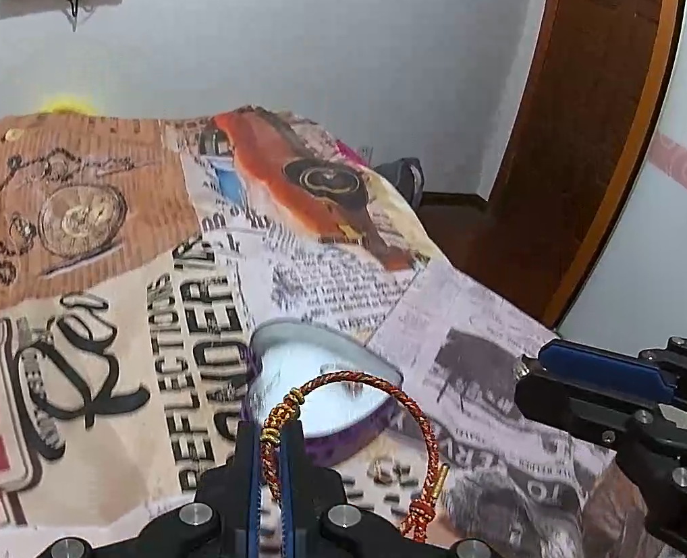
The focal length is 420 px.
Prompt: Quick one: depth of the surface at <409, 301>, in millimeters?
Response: 377 mm

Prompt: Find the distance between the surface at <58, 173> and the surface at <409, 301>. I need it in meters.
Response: 0.509 m

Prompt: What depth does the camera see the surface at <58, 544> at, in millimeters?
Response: 52 mm

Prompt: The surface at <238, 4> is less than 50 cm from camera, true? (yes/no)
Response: no

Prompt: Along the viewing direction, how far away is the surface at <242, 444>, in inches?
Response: 3.9 in

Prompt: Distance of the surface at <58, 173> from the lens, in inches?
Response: 19.0 in

